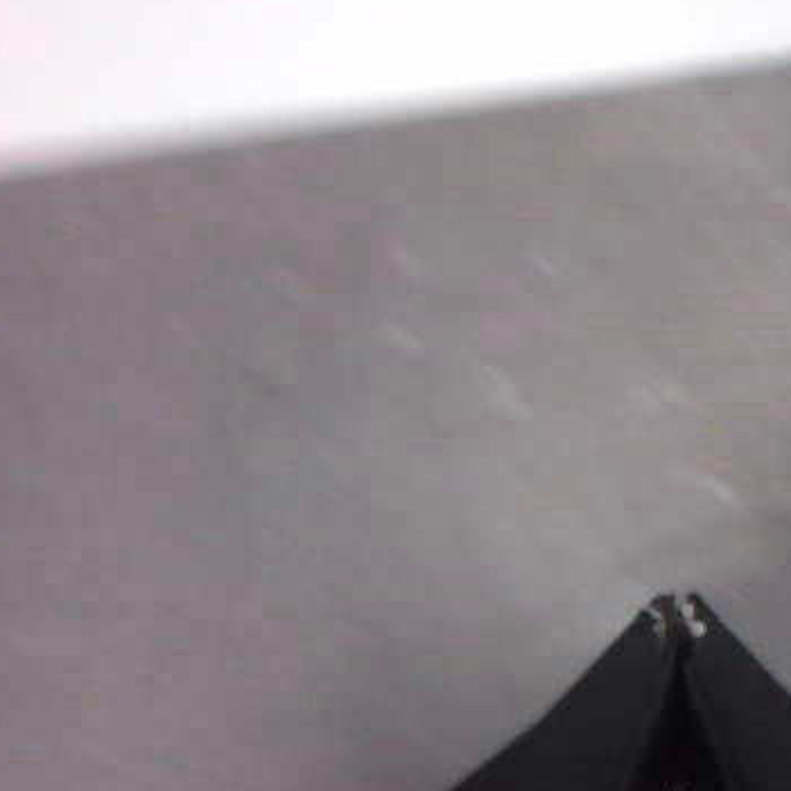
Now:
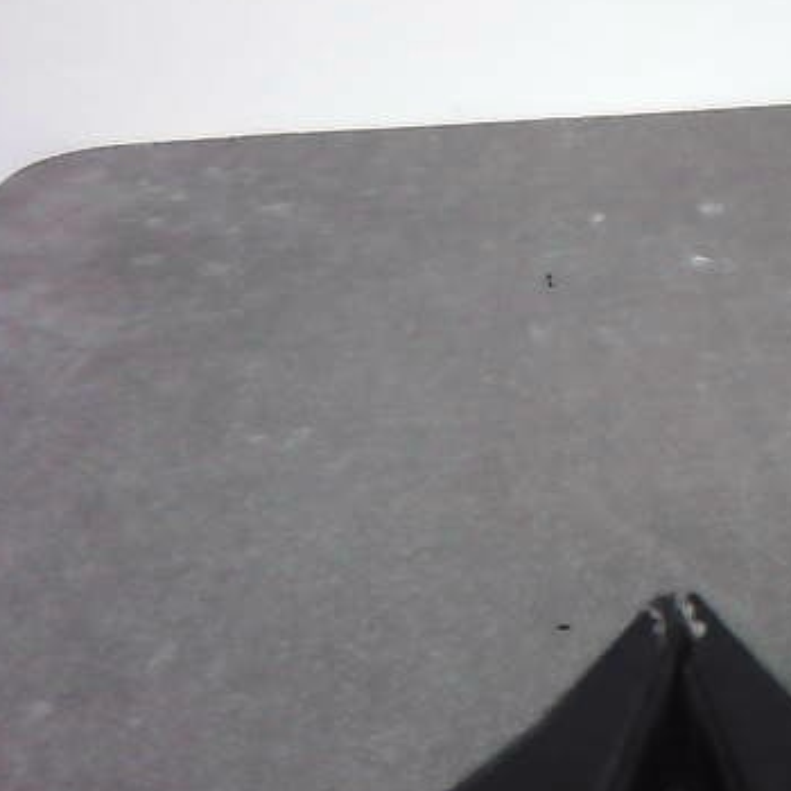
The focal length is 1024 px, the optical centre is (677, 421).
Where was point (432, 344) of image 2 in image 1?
[143, 478]
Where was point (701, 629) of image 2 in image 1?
on the gripper
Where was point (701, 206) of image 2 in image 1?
[399, 263]
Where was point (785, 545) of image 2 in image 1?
[490, 682]
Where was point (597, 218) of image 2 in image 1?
[295, 285]
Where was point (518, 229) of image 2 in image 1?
[214, 307]
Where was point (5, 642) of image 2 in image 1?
out of view
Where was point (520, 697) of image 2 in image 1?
out of view
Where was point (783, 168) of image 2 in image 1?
[476, 202]
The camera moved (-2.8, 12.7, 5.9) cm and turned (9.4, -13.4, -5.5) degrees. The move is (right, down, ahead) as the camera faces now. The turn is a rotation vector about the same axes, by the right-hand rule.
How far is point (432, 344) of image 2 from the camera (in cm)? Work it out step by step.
Same point in image 1: (143, 478)
Lens distortion: small
Without the rotation = (143, 478) rotated by (-9.4, 13.4, 5.5) degrees = (402, 600)
Disparity in y = 600 - 344 = 256 px
Pixels from centre = 600 - 421 = 179 px
Depth = (focal length * move down - pixels from centre * move ahead) / disparity = (1024 * 12.7 - 179 * 5.9) / 256 = (13004.8 - 1056.1) / 256 = 11948.7 / 256 = 46.7 cm
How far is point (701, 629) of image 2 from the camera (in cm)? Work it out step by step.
Same point in image 1: it moves with the camera, so can't triangulate
Depth by eye ≈ 11.8 cm
